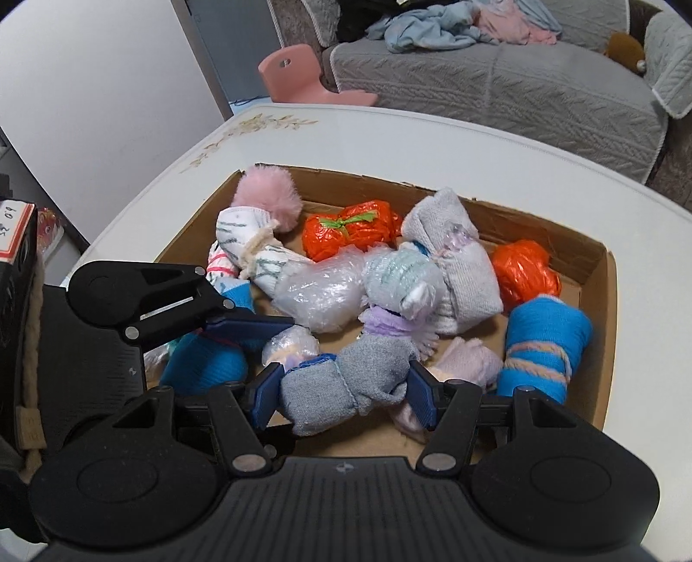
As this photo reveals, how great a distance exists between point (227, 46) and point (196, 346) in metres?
2.163

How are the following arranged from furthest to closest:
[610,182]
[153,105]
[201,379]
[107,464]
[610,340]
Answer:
[153,105] > [610,182] > [201,379] > [610,340] > [107,464]

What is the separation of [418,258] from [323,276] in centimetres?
6.2

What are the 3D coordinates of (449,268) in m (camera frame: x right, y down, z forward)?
(0.056, -0.014, 0.167)

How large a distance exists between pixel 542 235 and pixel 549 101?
2.615 ft

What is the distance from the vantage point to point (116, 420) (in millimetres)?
62

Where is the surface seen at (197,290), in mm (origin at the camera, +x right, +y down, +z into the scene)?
(-85, -2, 169)

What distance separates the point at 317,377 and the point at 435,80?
3.309 feet

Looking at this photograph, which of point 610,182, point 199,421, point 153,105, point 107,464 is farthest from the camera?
point 153,105

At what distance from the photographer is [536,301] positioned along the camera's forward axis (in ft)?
0.498

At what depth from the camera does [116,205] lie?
99.6 cm

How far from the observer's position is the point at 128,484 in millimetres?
40

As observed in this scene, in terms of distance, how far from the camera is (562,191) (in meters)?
0.246

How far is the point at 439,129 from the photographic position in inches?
13.21

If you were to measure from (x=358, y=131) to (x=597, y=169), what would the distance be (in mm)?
294

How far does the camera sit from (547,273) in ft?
0.545

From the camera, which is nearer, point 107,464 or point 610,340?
point 107,464

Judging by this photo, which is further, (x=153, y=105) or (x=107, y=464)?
(x=153, y=105)

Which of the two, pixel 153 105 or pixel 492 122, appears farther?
pixel 153 105

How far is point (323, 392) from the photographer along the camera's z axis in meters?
0.125

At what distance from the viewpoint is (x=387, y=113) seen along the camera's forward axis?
38.1 cm

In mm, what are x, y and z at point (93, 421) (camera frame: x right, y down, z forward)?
(-101, 51, 91)

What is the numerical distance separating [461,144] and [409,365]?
285mm
